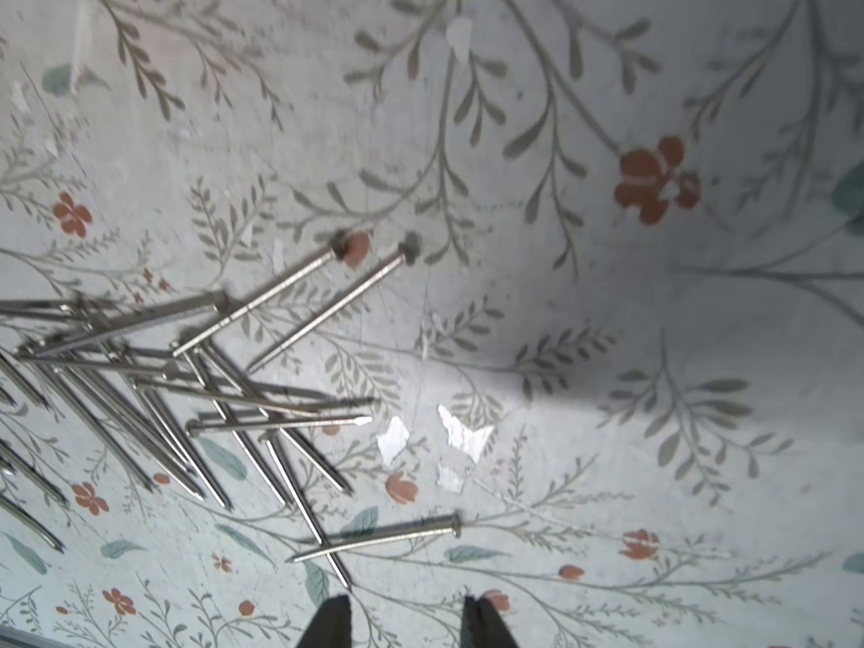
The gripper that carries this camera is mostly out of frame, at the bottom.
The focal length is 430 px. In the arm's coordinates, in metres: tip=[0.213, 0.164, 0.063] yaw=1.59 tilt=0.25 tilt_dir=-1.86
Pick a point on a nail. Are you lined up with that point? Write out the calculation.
Nail: at (405, 254)
Where the gripper would land: (456, 461)
Offset right in the picture ≈ -0.018 m
Offset up in the picture ≈ 0.065 m
Picture right, in the arm's axes = (cos(yaw), sin(yaw)) = (cos(1.59), sin(1.59)) = (-0.019, 1.000)
Picture up, in the arm's axes = (-sin(yaw), cos(yaw)) = (-1.000, -0.019)
Move = offset right * picture right + offset up * picture up = -0.018 * (-0.019, 1.000) + 0.065 * (-1.000, -0.019) = (-0.065, -0.019) m
Goal = tip + move = (0.213, 0.164) + (-0.065, -0.019) = (0.148, 0.145) m
Length of the move = sqrt((-0.065)^2 + (-0.019)^2) = 0.068 m
Lined up (within 0.02 m)? 0.068 >= 0.02, so no
